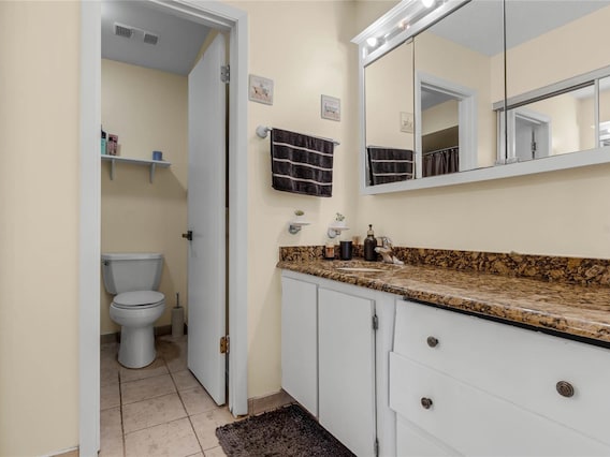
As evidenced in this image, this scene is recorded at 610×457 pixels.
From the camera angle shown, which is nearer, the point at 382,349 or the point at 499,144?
the point at 382,349

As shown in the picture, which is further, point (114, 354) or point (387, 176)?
point (114, 354)

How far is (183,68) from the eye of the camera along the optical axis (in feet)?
10.2

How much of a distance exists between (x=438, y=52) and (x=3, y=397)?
8.10 ft

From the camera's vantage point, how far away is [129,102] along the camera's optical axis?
9.77ft

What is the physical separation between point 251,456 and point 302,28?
2279 millimetres

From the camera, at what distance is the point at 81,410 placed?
1370mm

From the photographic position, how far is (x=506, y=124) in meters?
1.35

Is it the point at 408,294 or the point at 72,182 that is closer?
the point at 408,294

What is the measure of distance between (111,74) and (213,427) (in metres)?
3.03

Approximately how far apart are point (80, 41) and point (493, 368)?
1.95 m

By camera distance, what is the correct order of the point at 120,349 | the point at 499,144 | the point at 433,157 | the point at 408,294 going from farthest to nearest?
the point at 120,349
the point at 433,157
the point at 499,144
the point at 408,294

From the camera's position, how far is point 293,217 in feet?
6.23

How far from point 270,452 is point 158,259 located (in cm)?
198

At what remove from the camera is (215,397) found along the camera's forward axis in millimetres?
1840

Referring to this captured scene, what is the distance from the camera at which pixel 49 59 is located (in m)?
1.33

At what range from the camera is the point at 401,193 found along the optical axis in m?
1.87

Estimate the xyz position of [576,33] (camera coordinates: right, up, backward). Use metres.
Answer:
(0.95, 0.68, -1.16)

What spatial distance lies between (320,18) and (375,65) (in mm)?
464

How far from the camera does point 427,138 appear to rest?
1689 mm

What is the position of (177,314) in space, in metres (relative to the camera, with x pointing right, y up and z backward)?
(-1.21, -0.82, -3.04)

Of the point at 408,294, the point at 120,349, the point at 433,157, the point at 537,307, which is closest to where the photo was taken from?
the point at 537,307

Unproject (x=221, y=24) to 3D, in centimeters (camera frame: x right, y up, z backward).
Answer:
(-45, 110, -174)
